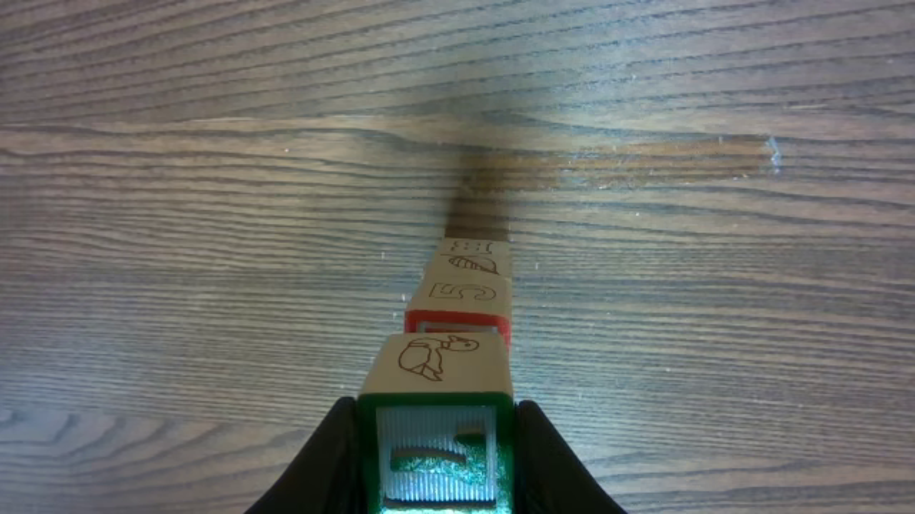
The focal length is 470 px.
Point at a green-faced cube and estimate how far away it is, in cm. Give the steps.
Position in the image: (436, 406)
Opposite edges: (360, 423), (512, 423)
Size in the image = 512 - 360 = 152 px
Real size ≈ 2.8 cm
Distance = focal length · real size / size in the image = 470 · 2.8 / 152 = 8.7 cm
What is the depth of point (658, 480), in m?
0.23
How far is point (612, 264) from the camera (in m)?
0.21
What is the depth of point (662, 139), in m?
0.19
